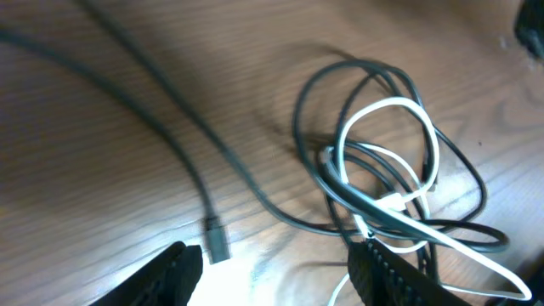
The camera is separated from point column 136, row 149 by sixteen centimetres.
The straight-line distance between point column 294, row 263 and point column 324, row 206 is five centimetres.
The depth of point column 324, row 206 is twenty-one centimetres.
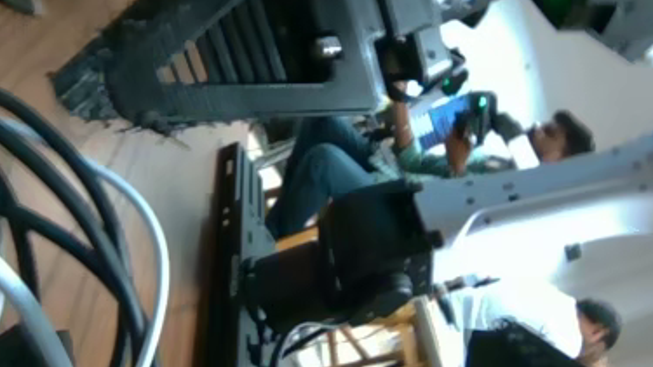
The camera is separated from point column 91, row 25 by forty-two centimetres.
The straight-line distance between point column 410, row 346 and point column 533, row 49 is two hundred fifty centimetres.
The depth of point column 422, row 162 is one hundred ninety-nine centimetres.
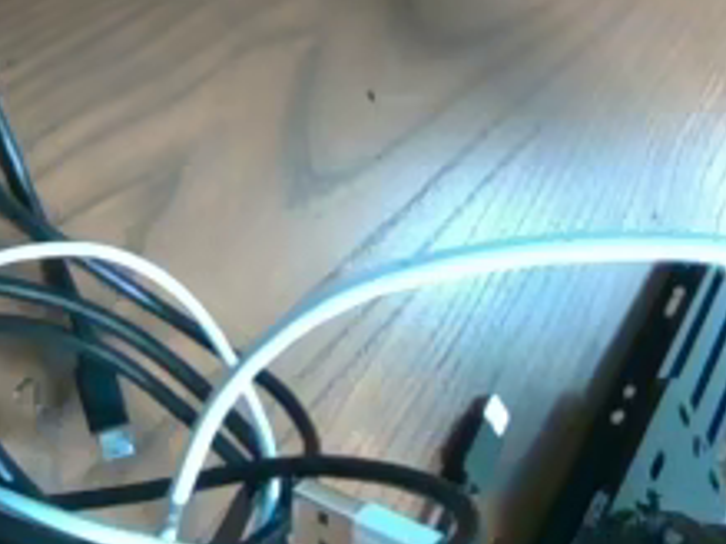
The camera is separated from point column 38, row 349 by twenty-seven centimetres.
The straight-line distance between point column 346, row 422 and point column 38, row 349 is twelve centimetres.
The depth of point column 44, row 233 is twenty-seven centimetres.
